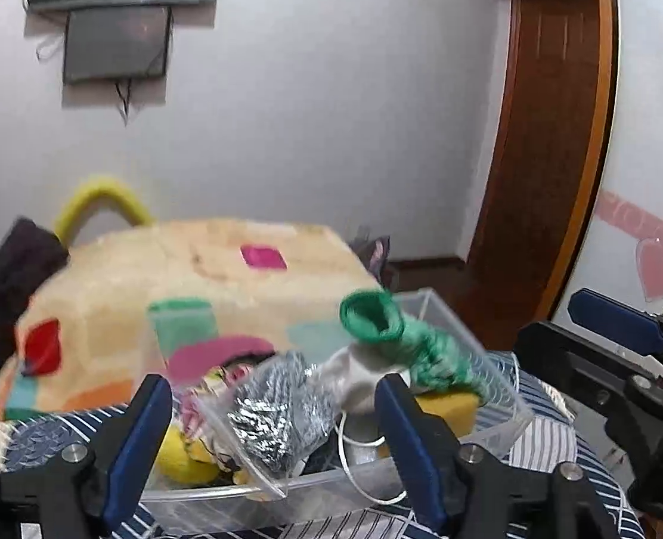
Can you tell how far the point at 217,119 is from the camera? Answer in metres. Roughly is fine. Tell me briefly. Around 1.3 m.
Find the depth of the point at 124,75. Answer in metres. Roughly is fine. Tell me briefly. Looks like 1.0 m.
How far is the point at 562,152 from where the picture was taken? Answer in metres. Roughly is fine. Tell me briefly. Approximately 1.6 m.
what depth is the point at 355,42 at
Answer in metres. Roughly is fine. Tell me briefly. Around 1.5 m.
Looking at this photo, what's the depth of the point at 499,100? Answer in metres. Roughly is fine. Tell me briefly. Its depth is about 2.0 m.
